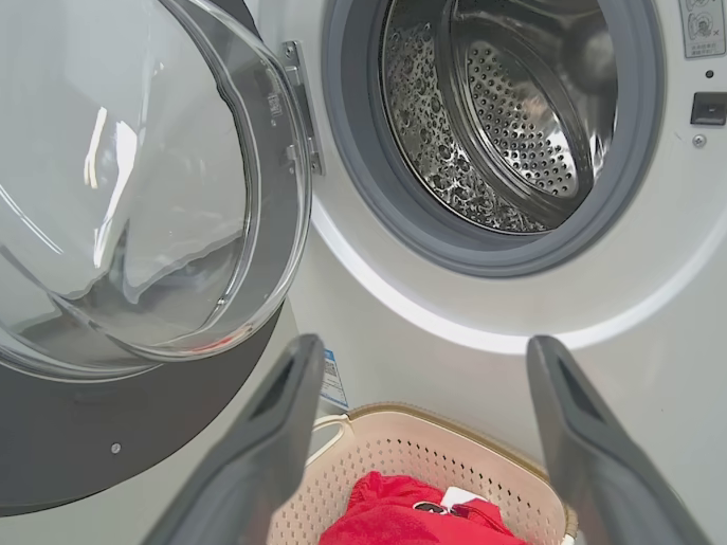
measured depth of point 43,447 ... 0.326 metres.
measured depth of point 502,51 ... 0.703 metres.
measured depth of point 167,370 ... 0.408 metres.
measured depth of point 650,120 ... 0.362 metres.
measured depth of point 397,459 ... 0.594 metres.
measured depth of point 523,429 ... 0.528 metres.
